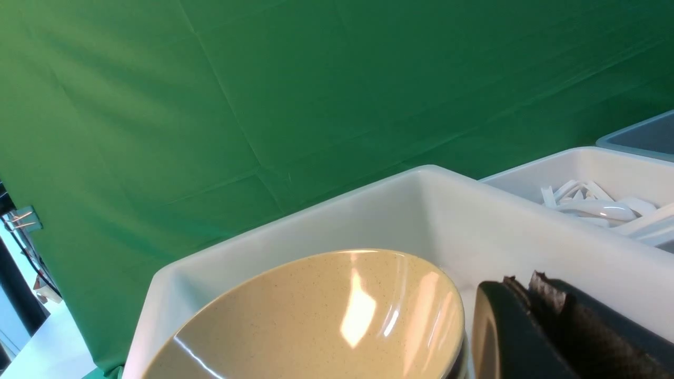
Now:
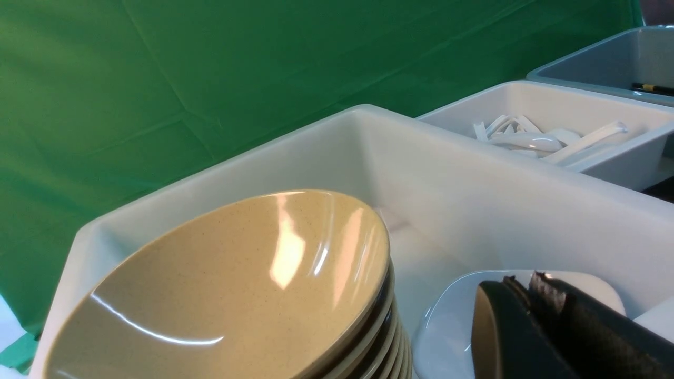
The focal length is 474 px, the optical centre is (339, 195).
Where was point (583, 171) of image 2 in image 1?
[658, 245]
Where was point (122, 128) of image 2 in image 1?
[202, 180]
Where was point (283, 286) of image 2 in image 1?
[352, 344]
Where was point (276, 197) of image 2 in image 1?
[347, 254]
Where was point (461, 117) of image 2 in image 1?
[528, 181]
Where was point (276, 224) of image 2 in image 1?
[347, 281]
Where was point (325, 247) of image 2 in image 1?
[396, 309]
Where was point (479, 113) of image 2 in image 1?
[546, 178]
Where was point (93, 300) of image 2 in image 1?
[176, 343]
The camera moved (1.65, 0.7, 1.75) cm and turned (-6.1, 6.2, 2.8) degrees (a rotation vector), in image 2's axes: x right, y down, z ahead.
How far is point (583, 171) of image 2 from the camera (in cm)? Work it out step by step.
Match in image 1: (658, 245)
Lens distortion: small
With the camera's turn undone = (658, 245) rotated by (6.1, -6.2, -2.8) degrees = (588, 179)
Disparity in y = 179 - 171 = 8 px, too small to triangulate
Estimated depth: about 46.1 cm
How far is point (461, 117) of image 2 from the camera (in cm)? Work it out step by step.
Match in image 1: (528, 181)
Lens distortion: small
With the camera's turn undone = (528, 181) rotated by (6.1, -6.2, -2.8) degrees = (470, 124)
Disparity in x = 470 - 461 = 9 px, too small to triangulate
Estimated depth: about 70.9 cm
